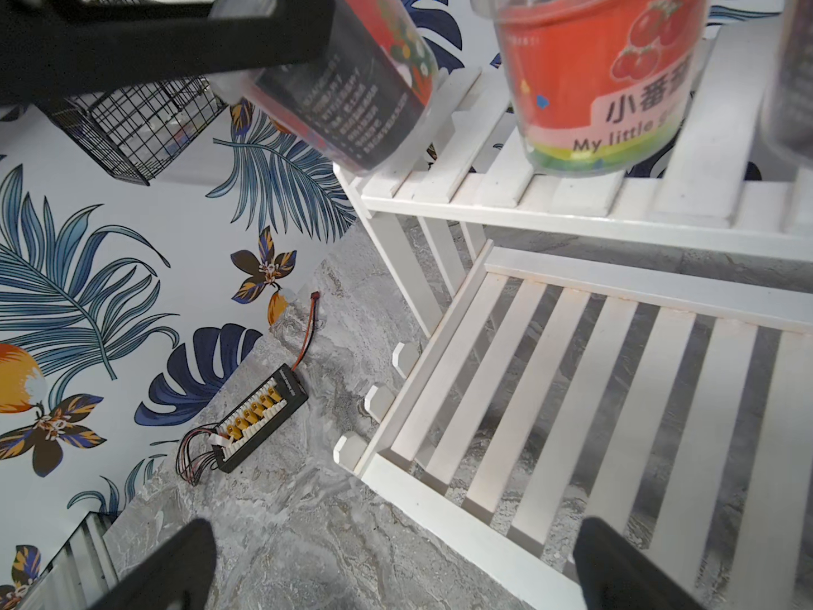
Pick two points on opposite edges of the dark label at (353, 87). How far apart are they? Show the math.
Actual size ≈ 3.5 cm
Edge pixels: (311, 128), (387, 56)
Size in pixels = √((387 − 311)² + (128 − 56)²) = 105 px
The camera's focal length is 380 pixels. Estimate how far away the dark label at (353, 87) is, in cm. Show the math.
Distance = focal length × actual size / size in pixels = 380 × 3.5 / 105 = 12.7 cm
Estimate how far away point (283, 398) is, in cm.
50.6
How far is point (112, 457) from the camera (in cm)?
55.3
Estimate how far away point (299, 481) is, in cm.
44.1
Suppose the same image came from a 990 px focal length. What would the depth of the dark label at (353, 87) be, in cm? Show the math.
Distance = focal length × actual size / size in pixels = 990 × 3.5 / 105 = 33.0 cm
